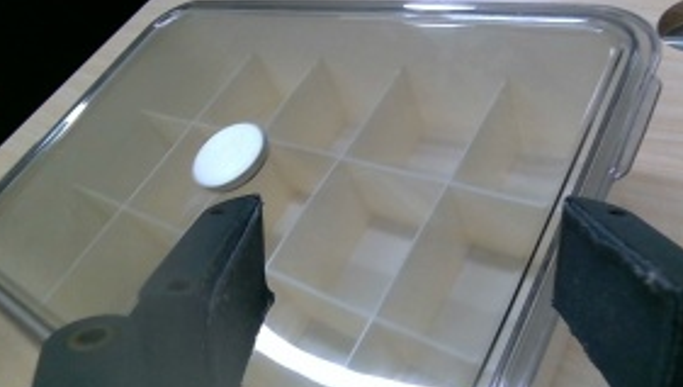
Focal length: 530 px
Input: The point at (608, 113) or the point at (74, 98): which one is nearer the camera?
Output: the point at (608, 113)
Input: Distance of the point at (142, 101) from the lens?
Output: 34.4 cm
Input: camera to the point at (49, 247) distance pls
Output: 31.2 cm
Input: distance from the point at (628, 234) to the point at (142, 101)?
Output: 32.1 cm
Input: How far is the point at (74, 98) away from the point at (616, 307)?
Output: 56.2 cm
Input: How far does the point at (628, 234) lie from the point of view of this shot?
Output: 8.1 cm
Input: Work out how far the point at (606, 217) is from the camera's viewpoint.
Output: 8.8 cm
